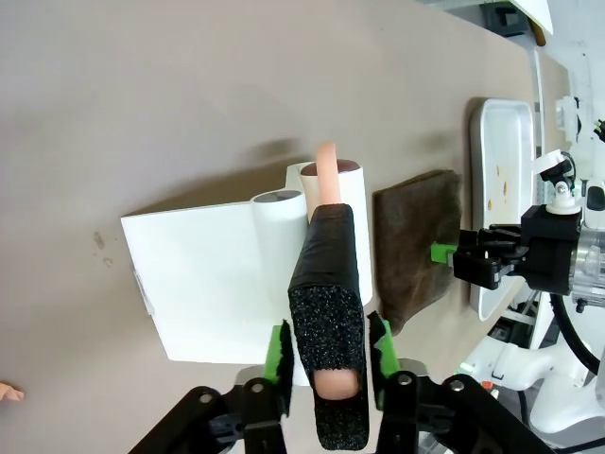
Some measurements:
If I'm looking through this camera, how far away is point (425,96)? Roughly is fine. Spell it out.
Three hundred fifty-three millimetres
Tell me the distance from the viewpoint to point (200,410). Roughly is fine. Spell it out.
Eighty-five millimetres
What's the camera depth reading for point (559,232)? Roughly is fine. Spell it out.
Two hundred seventy-one millimetres
